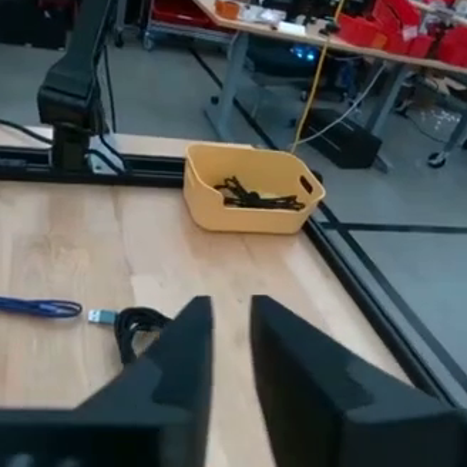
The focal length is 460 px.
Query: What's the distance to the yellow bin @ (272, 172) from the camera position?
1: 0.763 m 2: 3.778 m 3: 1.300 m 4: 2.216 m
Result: 1
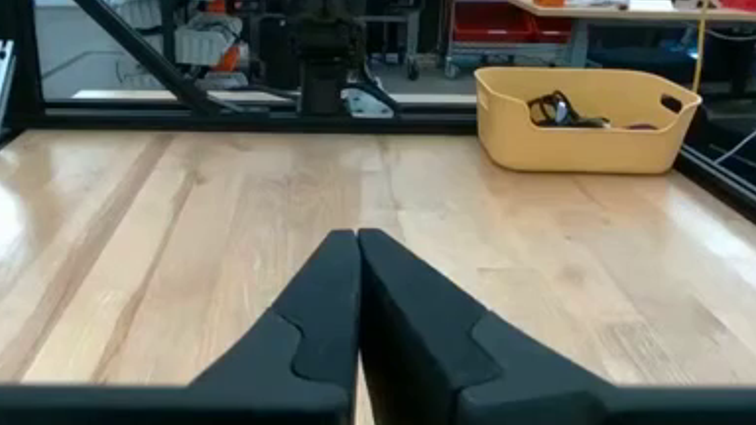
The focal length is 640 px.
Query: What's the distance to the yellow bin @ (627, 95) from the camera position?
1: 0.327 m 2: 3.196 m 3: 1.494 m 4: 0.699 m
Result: 4
